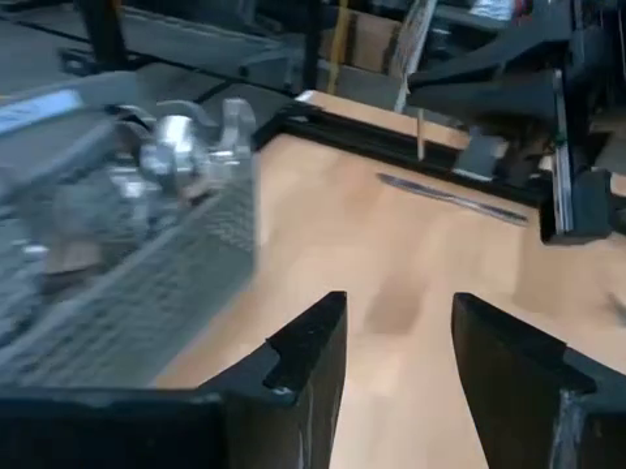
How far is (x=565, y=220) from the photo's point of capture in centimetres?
19.4

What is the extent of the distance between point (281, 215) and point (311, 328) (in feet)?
1.464

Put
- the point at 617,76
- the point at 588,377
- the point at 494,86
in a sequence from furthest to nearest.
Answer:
the point at 494,86 → the point at 617,76 → the point at 588,377

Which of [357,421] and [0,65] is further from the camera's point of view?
[0,65]

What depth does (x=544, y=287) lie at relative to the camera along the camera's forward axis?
18.06 inches

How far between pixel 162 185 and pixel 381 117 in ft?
1.627

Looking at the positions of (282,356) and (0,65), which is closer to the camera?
(282,356)

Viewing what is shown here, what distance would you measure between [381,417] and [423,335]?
0.096 meters

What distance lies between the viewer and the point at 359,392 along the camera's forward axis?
355 mm

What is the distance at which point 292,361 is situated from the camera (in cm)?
7.0

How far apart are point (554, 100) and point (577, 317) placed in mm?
322

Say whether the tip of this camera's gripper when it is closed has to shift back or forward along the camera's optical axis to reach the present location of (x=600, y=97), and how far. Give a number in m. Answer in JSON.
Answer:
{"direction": "forward", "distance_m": 0.088}

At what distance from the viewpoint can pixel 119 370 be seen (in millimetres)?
309

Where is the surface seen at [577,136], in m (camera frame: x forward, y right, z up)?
(0.204, 0.135, 0.050)

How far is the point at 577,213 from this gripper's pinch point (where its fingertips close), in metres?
0.138

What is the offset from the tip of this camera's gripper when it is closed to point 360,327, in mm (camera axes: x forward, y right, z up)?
(297, 27, -70)

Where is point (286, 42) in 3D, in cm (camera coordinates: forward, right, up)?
(302.4, -18.4, 136.3)

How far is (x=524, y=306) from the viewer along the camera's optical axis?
0.435 meters

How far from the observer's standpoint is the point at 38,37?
314.9 centimetres

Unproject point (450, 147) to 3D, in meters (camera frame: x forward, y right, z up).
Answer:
(0.654, 0.218, 0.137)

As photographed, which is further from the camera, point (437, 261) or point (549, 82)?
point (437, 261)

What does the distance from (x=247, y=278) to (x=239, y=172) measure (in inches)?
5.30

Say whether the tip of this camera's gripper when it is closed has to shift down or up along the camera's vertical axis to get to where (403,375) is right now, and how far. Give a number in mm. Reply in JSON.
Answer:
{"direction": "down", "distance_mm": 105}

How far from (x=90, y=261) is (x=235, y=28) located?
132.53 inches

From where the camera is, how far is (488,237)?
51.6cm

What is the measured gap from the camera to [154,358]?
0.344 m

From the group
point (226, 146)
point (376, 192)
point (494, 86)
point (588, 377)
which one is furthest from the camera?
point (376, 192)
